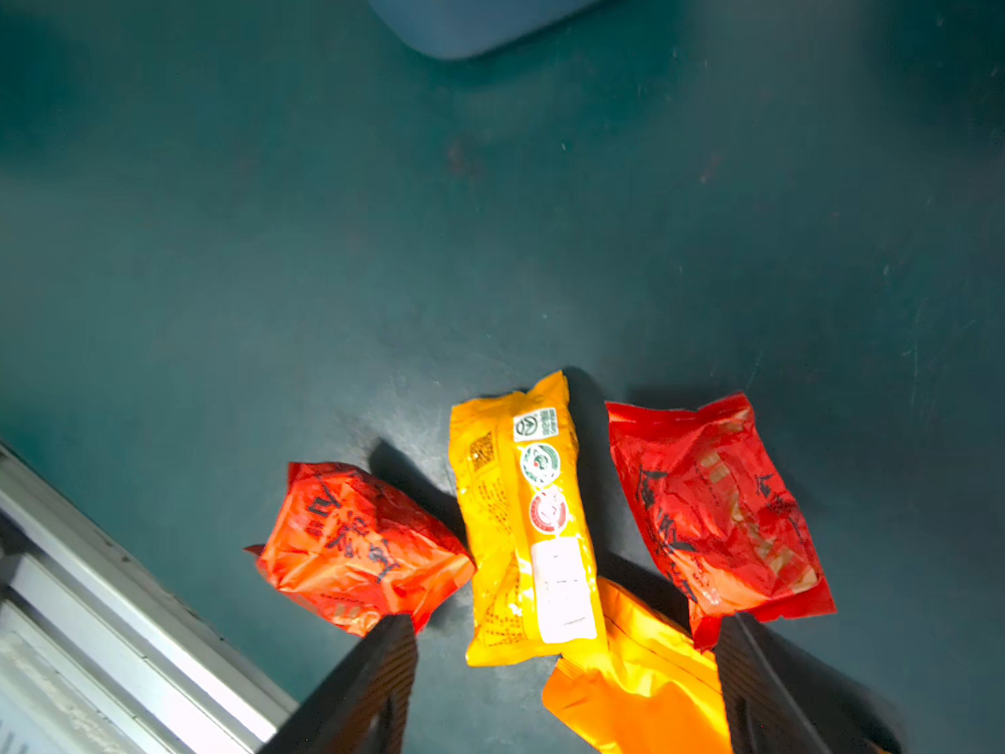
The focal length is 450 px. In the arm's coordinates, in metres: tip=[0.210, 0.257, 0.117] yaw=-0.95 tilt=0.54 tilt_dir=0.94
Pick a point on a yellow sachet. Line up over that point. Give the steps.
Yellow sachet: at (525, 519)
Where the gripper would land: (593, 552)
Gap right in the picture ~ -0.025 m
Gap up in the picture ~ 0.011 m
Picture right, in the arm's axes = (cos(yaw), sin(yaw)) = (cos(-0.95), sin(-0.95)) = (0.582, -0.813)
Picture up, in the arm's axes = (-sin(yaw), cos(yaw)) = (0.813, 0.582)
Move = gap right * picture right + gap up * picture up = -0.025 * (0.582, -0.813) + 0.011 * (0.813, 0.582) = (-0.006, 0.027) m
Goal = tip + move = (0.210, 0.257) + (-0.006, 0.027) = (0.204, 0.284) m
Length of the move = sqrt((-0.006)**2 + 0.027**2) = 0.028 m
Lined up already (within 0.02 m)? 0.028 >= 0.02, so no
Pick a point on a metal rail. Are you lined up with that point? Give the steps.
Metal rail: at (70, 555)
Where the gripper would land: (593, 552)
Gap right in the picture ~ -0.288 m
Gap up in the picture ~ -0.025 m
Picture right, in the arm's axes = (cos(yaw), sin(yaw)) = (cos(-0.95), sin(-0.95)) = (0.582, -0.813)
Picture up, in the arm's axes = (-sin(yaw), cos(yaw)) = (0.813, 0.582)
Move = gap right * picture right + gap up * picture up = -0.288 * (0.582, -0.813) + (-0.025) * (0.813, 0.582) = (-0.188, 0.220) m
Goal = tip + move = (0.210, 0.257) + (-0.188, 0.220) = (0.022, 0.477) m
Length of the move = sqrt((-0.188)**2 + 0.220**2) = 0.289 m
Lined up (within 0.02 m)? 0.289 >= 0.02, so no
